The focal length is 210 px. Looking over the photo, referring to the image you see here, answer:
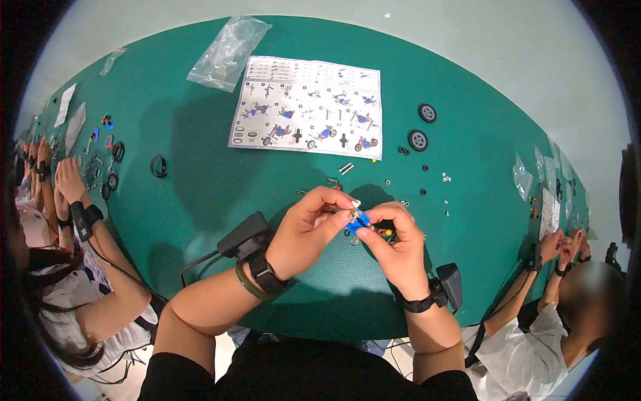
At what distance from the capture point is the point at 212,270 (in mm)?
270

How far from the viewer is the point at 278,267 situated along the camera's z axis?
0.212 meters

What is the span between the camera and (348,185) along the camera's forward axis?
11.67 inches

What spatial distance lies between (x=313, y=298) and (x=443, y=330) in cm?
22.7

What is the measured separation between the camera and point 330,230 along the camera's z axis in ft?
0.743

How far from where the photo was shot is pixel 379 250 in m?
0.241

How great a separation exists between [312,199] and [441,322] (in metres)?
0.282

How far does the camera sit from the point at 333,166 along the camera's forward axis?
297 millimetres

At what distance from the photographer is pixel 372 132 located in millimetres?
303

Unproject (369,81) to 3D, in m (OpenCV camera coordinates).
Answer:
(0.079, -0.196, 0.307)

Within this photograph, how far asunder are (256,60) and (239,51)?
0.150 ft

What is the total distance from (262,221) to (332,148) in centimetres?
14.3

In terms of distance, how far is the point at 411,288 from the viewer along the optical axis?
0.235m

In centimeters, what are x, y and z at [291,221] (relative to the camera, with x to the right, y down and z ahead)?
(-3.4, 2.8, 22.2)

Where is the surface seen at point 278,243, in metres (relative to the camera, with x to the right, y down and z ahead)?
(-0.049, 0.052, 0.219)

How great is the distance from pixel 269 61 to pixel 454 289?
1.461 feet

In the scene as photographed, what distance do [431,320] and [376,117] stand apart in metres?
0.332

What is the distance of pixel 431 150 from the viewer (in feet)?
1.022
